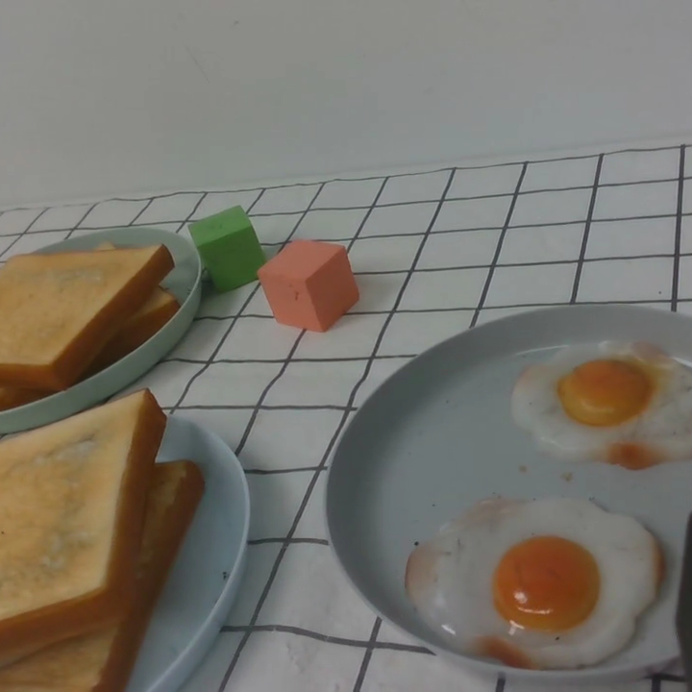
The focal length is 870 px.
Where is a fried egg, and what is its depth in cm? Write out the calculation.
Pixel: (534, 578)
Opposite edges: (405, 583), (659, 583)
Span in pixels = 659 - 405 = 254 px
True span ≈ 8.8 cm
Depth = focal length * true span / span in pixels = 870 * 8.8 / 254 = 30.1 cm
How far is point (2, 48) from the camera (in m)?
0.625
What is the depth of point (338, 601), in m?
0.323
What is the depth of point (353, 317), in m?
0.473
